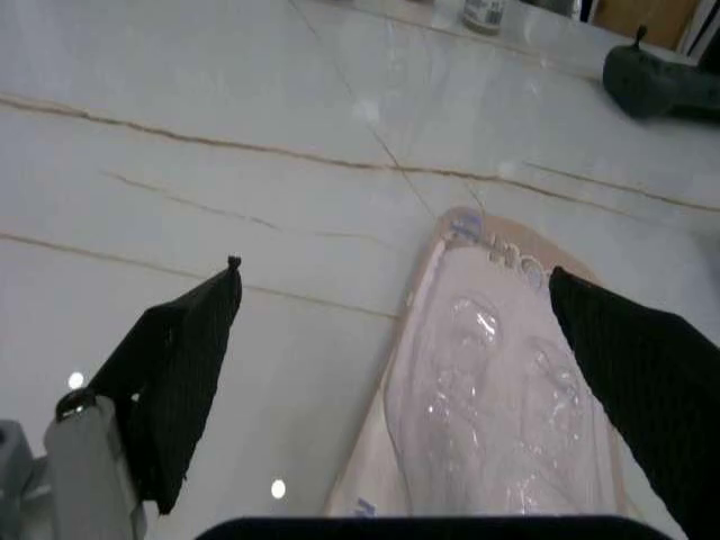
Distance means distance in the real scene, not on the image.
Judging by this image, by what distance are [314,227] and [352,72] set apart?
0.579 feet

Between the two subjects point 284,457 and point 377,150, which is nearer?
point 284,457

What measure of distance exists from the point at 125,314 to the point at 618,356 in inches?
7.37

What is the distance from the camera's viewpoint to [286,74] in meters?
0.320

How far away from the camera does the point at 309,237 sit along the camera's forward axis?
0.212 metres

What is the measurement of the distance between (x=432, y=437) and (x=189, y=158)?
0.195m

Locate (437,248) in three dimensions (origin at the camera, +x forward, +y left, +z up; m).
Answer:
(0.224, -0.049, 0.011)

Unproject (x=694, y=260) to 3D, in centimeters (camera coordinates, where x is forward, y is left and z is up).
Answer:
(26.1, -24.3, 0.6)

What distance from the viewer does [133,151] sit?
0.758 ft

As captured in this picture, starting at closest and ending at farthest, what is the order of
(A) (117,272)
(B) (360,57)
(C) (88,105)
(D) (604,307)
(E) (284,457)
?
(D) (604,307)
(E) (284,457)
(A) (117,272)
(C) (88,105)
(B) (360,57)

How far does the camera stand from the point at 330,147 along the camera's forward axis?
267mm

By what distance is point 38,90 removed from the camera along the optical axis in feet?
0.823

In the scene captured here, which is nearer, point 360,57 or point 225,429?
point 225,429

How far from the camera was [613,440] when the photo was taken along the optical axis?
169mm

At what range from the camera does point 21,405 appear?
0.137m

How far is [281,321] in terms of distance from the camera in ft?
0.582

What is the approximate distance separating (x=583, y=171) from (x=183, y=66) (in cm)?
34.3
